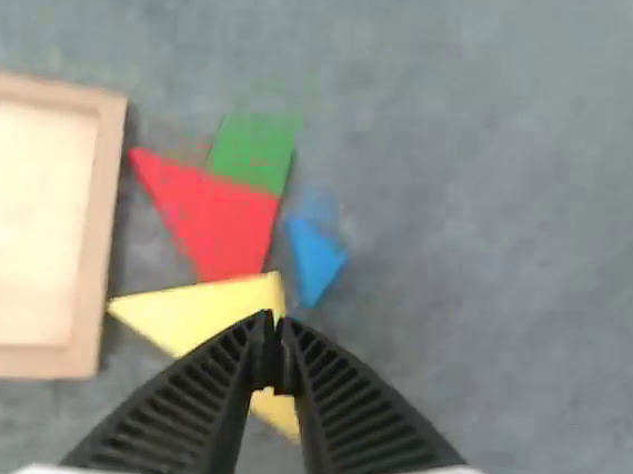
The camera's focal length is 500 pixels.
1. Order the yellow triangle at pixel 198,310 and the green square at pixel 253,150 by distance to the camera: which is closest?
The yellow triangle
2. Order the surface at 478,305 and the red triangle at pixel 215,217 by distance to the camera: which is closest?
The red triangle at pixel 215,217
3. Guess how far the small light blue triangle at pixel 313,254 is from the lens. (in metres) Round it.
0.23m
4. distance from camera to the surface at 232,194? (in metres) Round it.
0.23m
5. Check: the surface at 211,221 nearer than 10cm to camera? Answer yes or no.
No
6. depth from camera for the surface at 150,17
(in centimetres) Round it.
24cm
